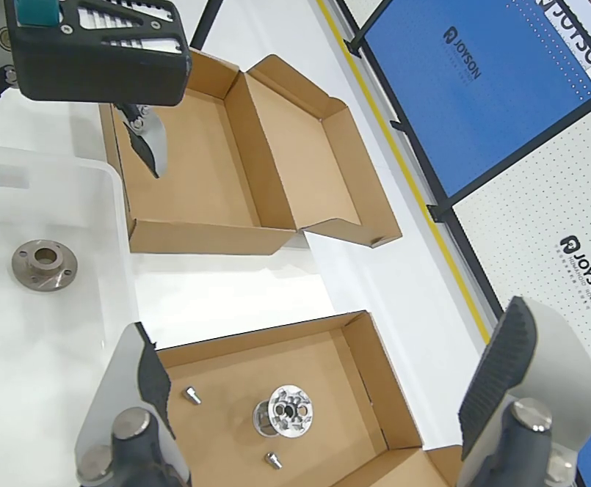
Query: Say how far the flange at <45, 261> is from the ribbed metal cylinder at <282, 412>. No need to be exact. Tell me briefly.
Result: I'd say 29 cm.
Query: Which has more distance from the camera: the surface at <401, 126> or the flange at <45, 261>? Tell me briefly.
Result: The surface at <401, 126> is further.
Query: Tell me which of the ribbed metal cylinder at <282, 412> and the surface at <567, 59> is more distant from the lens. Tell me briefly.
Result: Farther: the surface at <567, 59>
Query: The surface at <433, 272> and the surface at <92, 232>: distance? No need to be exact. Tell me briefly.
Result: ~181 cm
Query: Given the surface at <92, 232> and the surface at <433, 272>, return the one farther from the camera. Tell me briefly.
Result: The surface at <433, 272> is the farther one.
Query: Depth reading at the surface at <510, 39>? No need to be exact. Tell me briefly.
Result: 189 cm.
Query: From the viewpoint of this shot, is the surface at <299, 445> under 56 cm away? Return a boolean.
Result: true
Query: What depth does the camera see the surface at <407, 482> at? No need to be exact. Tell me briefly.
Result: I'd say 38 cm.
